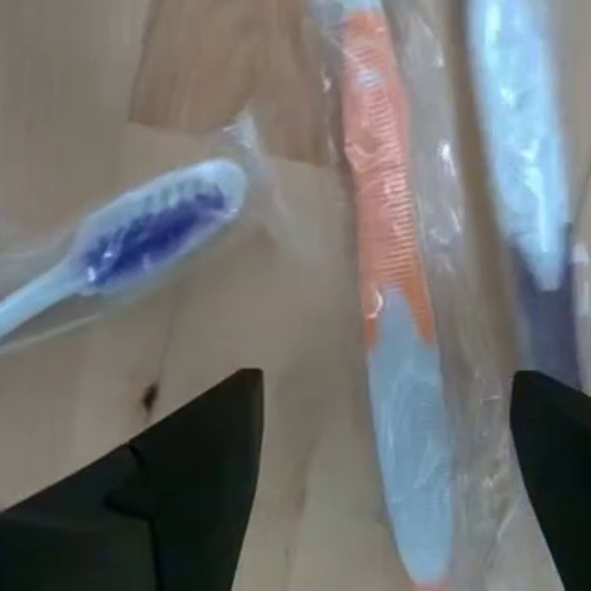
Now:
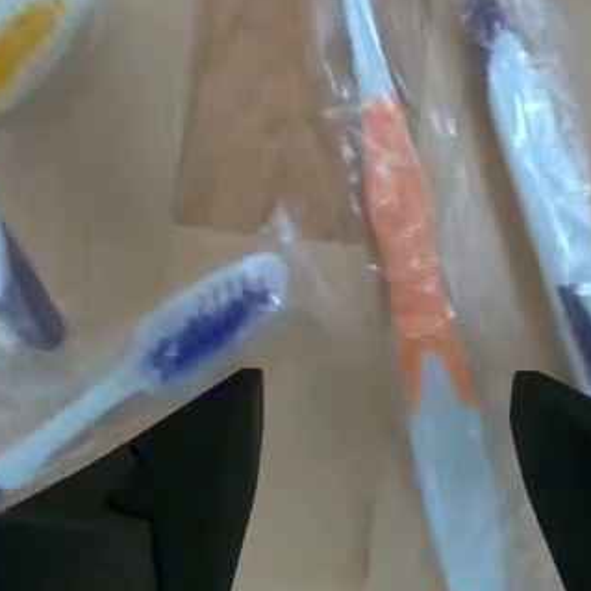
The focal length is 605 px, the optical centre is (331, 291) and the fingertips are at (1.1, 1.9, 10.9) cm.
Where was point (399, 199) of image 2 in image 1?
[375, 119]
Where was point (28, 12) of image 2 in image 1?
out of view
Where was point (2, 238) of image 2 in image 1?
out of view
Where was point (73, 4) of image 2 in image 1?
out of view
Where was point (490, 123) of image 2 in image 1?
[466, 58]
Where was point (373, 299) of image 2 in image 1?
[336, 224]
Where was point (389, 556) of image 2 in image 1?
[328, 498]
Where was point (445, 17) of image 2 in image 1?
out of view
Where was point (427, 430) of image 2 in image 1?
[385, 371]
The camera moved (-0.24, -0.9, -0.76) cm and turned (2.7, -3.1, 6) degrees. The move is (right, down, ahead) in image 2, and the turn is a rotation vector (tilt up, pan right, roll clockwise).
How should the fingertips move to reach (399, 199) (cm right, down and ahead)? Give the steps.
Match in image 1: (375, 119)
Lens distortion: small
Without the rotation = (375, 119) rotated by (-2.7, 3.1, -6) degrees = (391, 143)
Shift in y = 143 - 199 = -56 px
Pixels from centre = 143 - 291 = -148 px
Depth = (focal length × move down - pixels from centre × move ahead) / shift = (605 × (-0.9) - (-148) × (-0.76)) / (-56) = (-544.5 - 112.48) / (-56) = -656.98 / (-56) = 11.7 cm
Right of the camera = (x - centre x) × depth / focal length = (399 - 331) × 11.7 / 605 = 1.3 cm
Down from the camera = (y - centre y) × depth / focal length = (199 - 291) × 11.7 / 605 = -1.8 cm
Offset = (right, down, depth) - fingertips = (1.3, -1.8, 11.7) - (1.1, 1.9, 10.9) = (0.2, -3.7, 0.8) cm
Between the fingers? no
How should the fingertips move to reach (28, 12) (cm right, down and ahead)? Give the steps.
Match in image 1: out of view, so can't triangulate
Estimated depth ≈ 9.9 cm
Right of the camera = (x - centre x) × depth / focal length = (28 - 331) × 9.9 / 605 = -5.0 cm
Down from the camera = (y - centre y) × depth / focal length = (12 - 291) × 9.9 / 605 = -4.6 cm
Offset = (right, down, depth) - fingertips = (-5.0, -4.6, 9.9) - (1.1, 1.9, 10.9) = (-6.1, -6.5, -1.0) cm
Between the fingers? no
